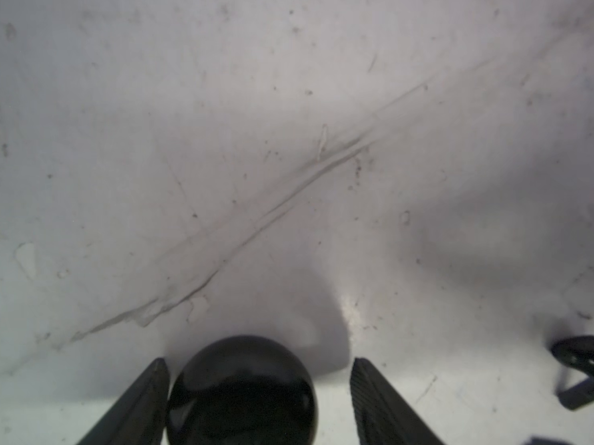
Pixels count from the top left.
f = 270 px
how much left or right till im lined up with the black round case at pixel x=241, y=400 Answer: 0.7 centimeters left
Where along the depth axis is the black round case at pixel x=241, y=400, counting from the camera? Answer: 8.1 centimeters
